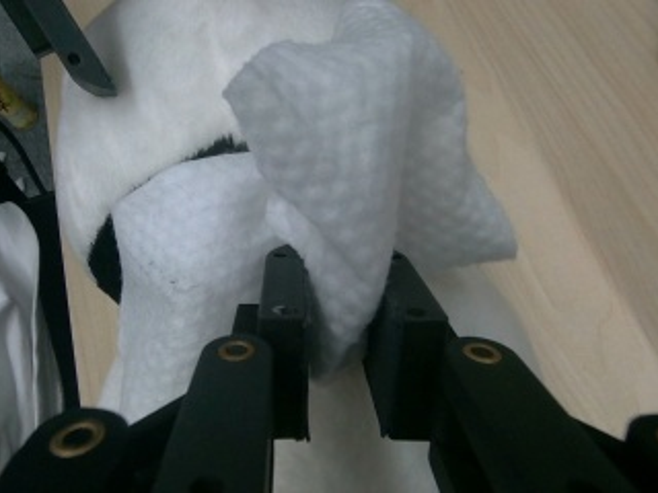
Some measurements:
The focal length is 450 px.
Query: What's the range from the camera to the crumpled white wet wipe at x=367, y=155?
Result: 0.078m
Query: Is the gap between the camera and the spot at pixel x=640, y=403 smaller than 0.29m? Return a boolean.
Result: True
Query: What's the range from the camera to the spot at pixel x=646, y=29?
Result: 0.269m
Query: For this image, determine the depth of the spot at pixel x=582, y=103.
Result: 0.254m
Query: is the spot at pixel x=97, y=194 behind the spot at pixel x=578, y=173 depth-wise
Return a boolean.
Result: False
Query: Are the camera and the spot at pixel x=89, y=64 separated by more than 0.2m? Return a boolean.
Result: False
Query: Distance, the crumpled white wet wipe at x=367, y=155 to the spot at pixel x=97, y=194?
Result: 0.092m
Query: Give the 3D distance separating the spot at pixel x=68, y=372 and the spot at pixel x=646, y=29.
Result: 0.418m
